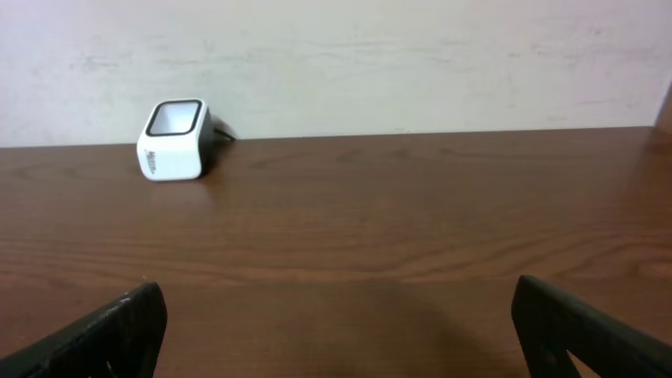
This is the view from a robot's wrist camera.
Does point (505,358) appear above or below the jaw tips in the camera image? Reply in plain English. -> In the camera image, point (505,358) is below the jaw tips.
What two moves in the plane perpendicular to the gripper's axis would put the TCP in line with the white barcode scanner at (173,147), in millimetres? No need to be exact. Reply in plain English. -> The sideways and vertical offset from the gripper's axis to the white barcode scanner at (173,147) is 223mm left and 74mm down.
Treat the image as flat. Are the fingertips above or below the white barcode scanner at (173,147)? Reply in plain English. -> The fingertips appear below the white barcode scanner at (173,147) in the image.
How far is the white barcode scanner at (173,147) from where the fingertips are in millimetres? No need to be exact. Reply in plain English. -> The white barcode scanner at (173,147) sits 445mm from the gripper's fingertips.
